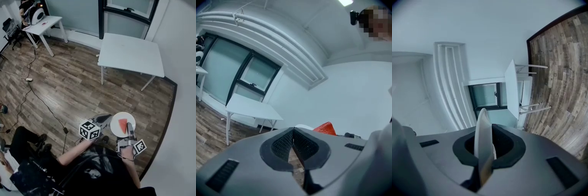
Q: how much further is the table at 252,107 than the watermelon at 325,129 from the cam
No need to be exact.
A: Depth difference is 0.60 meters.
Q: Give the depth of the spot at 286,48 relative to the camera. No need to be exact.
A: 0.99 meters or so.
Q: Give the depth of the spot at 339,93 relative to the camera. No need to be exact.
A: The spot at 339,93 sits about 1.00 meters away.
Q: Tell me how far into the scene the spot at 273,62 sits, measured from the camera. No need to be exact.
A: Maybe 1.40 meters.
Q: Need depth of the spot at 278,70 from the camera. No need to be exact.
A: Close to 1.48 meters.
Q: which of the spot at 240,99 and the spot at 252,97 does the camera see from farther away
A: Farther: the spot at 252,97
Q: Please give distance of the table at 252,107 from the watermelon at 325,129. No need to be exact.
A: They're about 0.91 meters apart.
